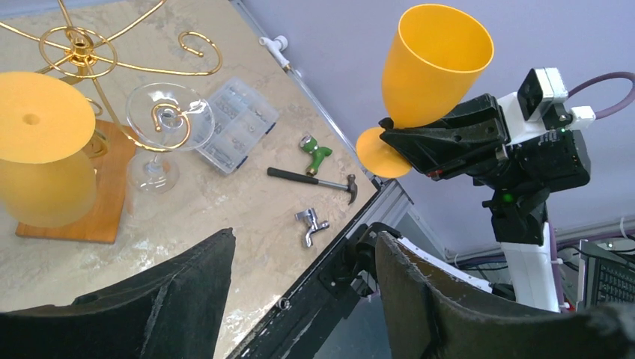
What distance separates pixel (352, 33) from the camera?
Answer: 78.7 cm or so.
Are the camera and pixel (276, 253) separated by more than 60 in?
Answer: No
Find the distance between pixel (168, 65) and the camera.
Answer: It's roughly 69.4 cm from the lens.
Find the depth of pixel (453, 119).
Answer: 35.3 cm from the camera.
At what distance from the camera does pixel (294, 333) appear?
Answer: Maybe 63.1 cm.
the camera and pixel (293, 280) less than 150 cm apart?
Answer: Yes
